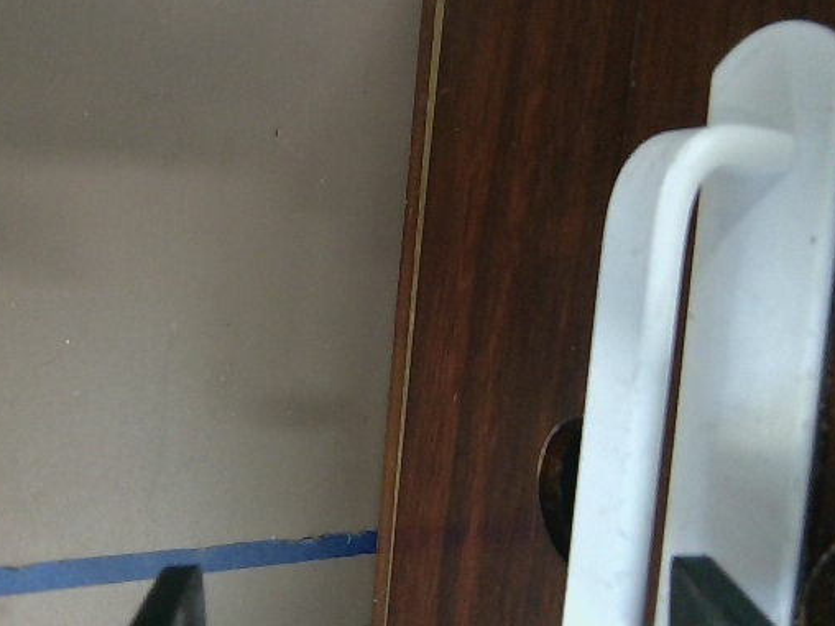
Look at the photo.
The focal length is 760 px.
Determine the displacement, expressed in the gripper frame, that brings the fingertips to the handle at pixel (763,166).
right 58 mm, then up 84 mm, then back 17 mm
